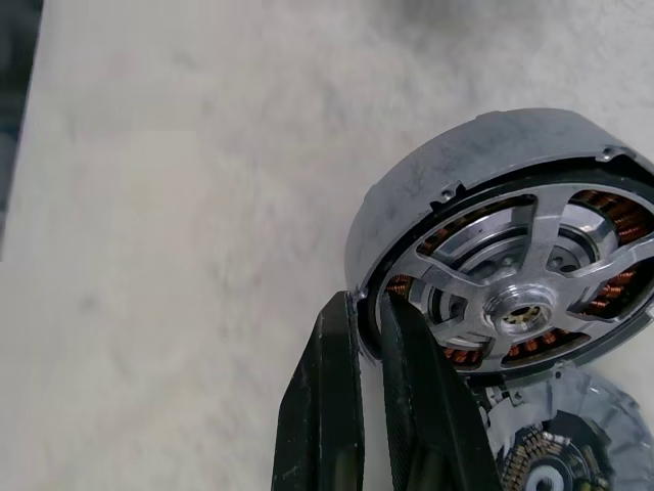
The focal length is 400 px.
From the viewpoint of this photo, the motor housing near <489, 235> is 9.0 centimeters away.
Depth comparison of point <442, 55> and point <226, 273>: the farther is point <442, 55>.
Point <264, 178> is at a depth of 17.9 centimeters.
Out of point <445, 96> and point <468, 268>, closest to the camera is point <468, 268>.
